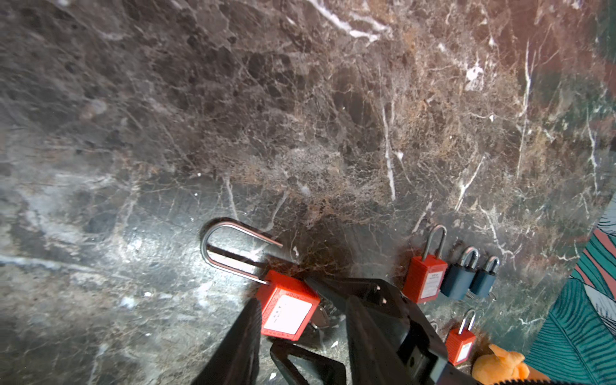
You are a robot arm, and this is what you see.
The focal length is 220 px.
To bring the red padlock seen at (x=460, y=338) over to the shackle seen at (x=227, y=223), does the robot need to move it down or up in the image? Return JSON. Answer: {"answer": "up"}
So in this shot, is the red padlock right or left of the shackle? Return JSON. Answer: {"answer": "right"}
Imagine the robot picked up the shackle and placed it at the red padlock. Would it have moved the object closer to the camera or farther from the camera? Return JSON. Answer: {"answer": "farther"}
